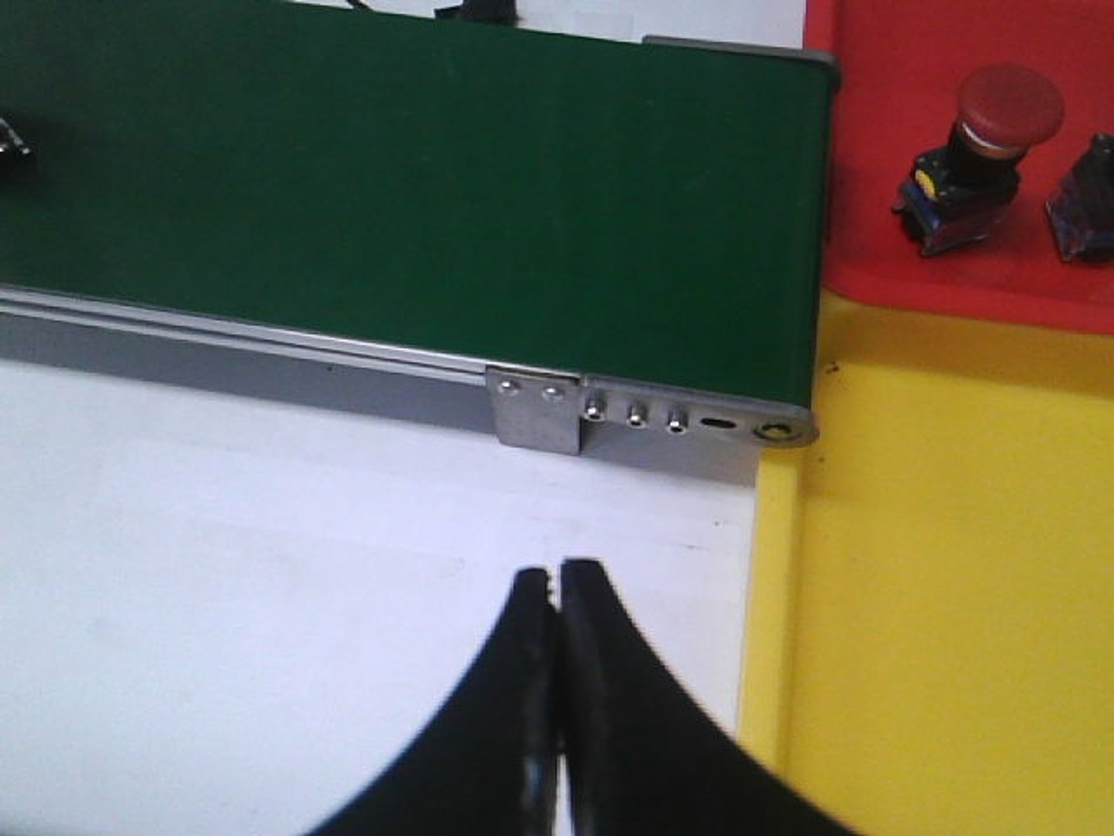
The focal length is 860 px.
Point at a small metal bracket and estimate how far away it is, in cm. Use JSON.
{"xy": [535, 404], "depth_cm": 30.7}
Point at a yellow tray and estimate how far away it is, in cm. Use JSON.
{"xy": [930, 680], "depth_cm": 30.7}
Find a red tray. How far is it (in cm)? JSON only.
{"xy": [907, 53], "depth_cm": 42.6}
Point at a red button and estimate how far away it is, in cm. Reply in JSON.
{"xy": [1012, 105], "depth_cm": 31.3}
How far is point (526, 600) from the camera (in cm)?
10.0
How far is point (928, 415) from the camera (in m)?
0.348
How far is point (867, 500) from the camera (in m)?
0.334
